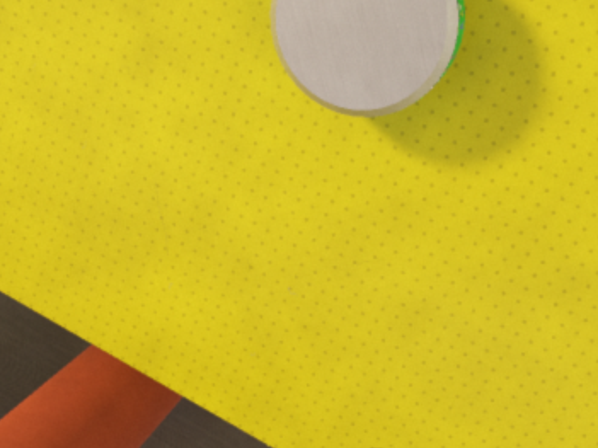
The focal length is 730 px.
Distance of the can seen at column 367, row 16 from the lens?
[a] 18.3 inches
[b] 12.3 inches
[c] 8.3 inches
[b] 12.3 inches

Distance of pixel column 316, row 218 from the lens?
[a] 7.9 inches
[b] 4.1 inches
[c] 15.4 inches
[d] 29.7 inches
[c] 15.4 inches

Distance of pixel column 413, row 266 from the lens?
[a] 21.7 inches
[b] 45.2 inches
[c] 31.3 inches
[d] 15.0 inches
[d] 15.0 inches

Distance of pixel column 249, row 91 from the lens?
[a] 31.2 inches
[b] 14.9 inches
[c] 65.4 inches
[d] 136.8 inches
[b] 14.9 inches

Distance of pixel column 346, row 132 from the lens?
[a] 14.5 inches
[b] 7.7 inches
[a] 14.5 inches

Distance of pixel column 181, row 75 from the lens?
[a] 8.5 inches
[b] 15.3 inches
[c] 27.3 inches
[b] 15.3 inches

